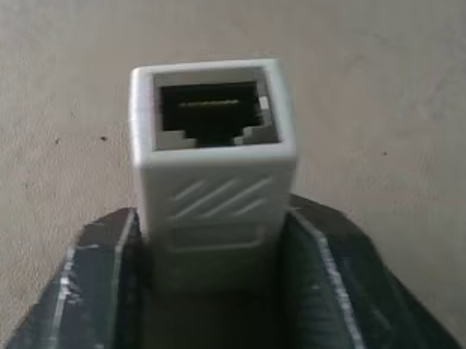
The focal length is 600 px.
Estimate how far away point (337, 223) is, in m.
0.089
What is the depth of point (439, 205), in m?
0.102
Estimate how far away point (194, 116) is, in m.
0.091
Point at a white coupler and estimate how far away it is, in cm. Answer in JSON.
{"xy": [209, 166], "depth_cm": 7.9}
